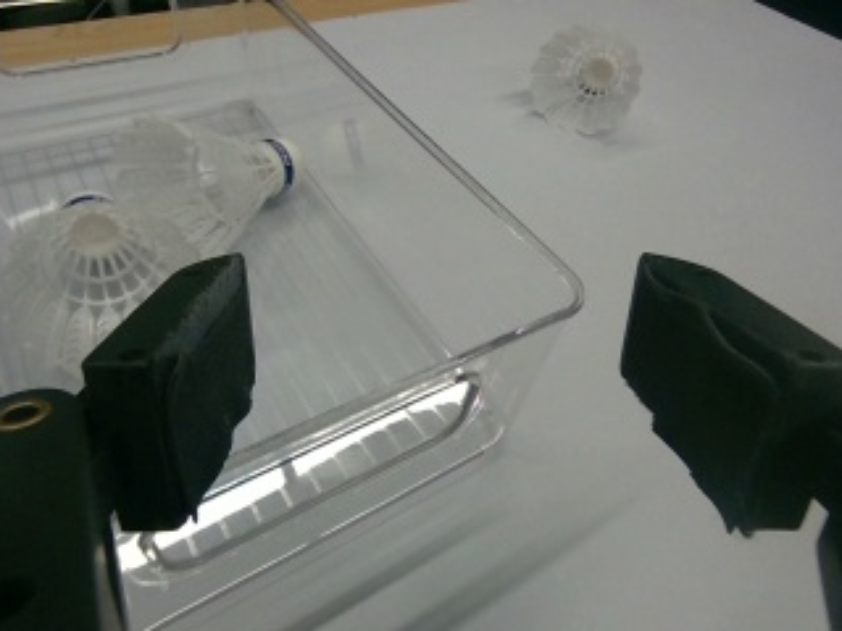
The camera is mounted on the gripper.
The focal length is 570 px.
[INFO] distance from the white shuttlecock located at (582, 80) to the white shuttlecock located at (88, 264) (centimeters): 29.5
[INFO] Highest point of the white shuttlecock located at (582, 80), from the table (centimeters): 4.9
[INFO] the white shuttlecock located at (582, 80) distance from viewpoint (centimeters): 35.0
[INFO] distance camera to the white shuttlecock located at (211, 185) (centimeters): 21.9
